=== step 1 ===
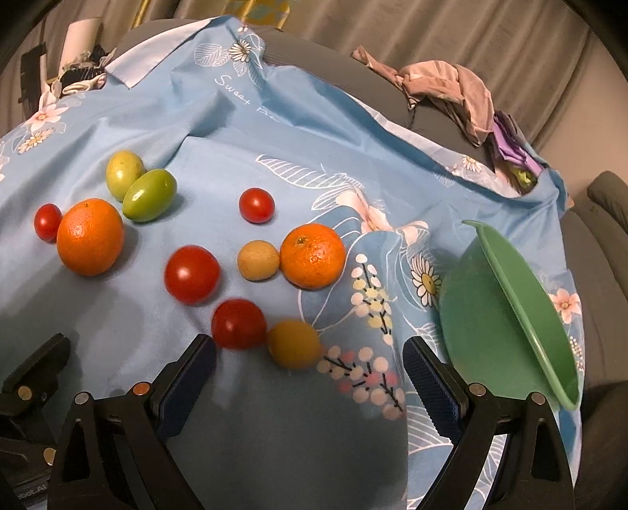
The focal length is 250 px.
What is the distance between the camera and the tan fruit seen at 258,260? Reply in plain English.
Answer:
The photo places the tan fruit seen at 258,260 at a depth of 14.0 cm.
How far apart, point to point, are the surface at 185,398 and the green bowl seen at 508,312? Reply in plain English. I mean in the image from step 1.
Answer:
A string stretched from the surface at 185,398 to the green bowl seen at 508,312 would measure 17.4 cm.
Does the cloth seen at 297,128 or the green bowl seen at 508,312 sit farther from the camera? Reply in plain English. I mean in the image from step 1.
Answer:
Comparing how far the cloth seen at 297,128 and the green bowl seen at 508,312 are from the camera, the farther is the cloth.
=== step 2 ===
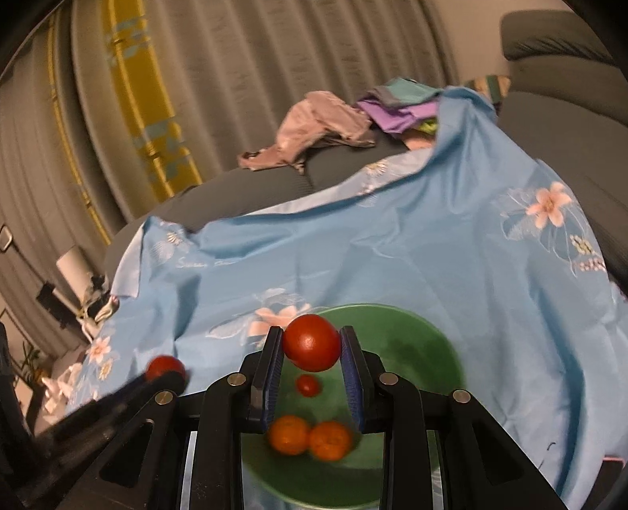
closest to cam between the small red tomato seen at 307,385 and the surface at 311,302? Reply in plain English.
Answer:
Of the small red tomato seen at 307,385 and the surface at 311,302, the one in front from the camera's view is the small red tomato seen at 307,385.
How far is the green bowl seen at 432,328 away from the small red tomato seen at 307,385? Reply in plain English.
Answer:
distance from the green bowl seen at 432,328 to the small red tomato seen at 307,385 is roughly 15.0 cm
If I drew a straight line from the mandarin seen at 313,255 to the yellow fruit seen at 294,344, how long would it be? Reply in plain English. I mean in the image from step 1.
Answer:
The direct distance between the mandarin seen at 313,255 and the yellow fruit seen at 294,344 works out to 5.4 cm.
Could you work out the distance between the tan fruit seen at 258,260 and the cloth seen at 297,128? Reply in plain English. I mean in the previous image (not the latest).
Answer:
distance from the tan fruit seen at 258,260 to the cloth seen at 297,128 is roughly 37.2 cm
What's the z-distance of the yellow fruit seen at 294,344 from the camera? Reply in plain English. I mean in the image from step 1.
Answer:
Seen from the camera, the yellow fruit seen at 294,344 lies at a depth of 10.9 cm.
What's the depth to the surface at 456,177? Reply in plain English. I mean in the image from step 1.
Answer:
From the lens, the surface at 456,177 is about 47.1 cm away.
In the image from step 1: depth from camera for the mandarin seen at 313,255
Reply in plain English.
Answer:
Along the camera's viewing axis, the mandarin seen at 313,255 is 14.3 cm out.
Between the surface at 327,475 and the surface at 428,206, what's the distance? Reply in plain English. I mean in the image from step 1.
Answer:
In the real scene, the surface at 327,475 and the surface at 428,206 are separated by 38.8 cm, point to point.
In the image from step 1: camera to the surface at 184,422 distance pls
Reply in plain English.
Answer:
The depth at the surface at 184,422 is 6.4 cm.
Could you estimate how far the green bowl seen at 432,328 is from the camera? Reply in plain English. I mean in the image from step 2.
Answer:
In camera coordinates, the green bowl seen at 432,328 has a depth of 19.5 cm.
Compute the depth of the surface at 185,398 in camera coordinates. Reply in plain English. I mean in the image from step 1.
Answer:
The estimated depth of the surface at 185,398 from the camera is 7.0 cm.
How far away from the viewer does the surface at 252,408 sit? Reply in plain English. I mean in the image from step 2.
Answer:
The estimated depth of the surface at 252,408 from the camera is 6.5 cm.
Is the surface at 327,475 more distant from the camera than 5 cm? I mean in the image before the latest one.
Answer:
Yes.
